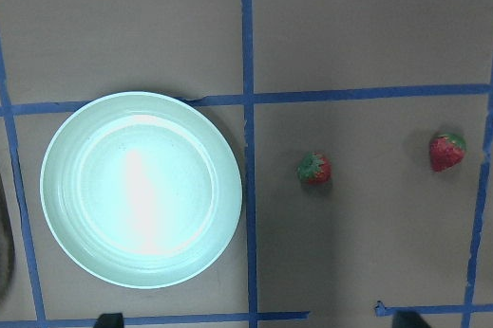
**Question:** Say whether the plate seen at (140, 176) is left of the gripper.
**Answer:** Yes

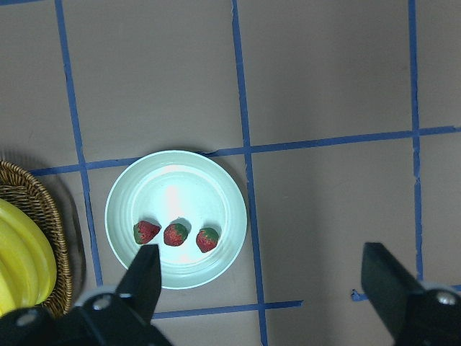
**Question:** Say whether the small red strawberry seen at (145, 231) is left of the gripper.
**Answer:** Yes

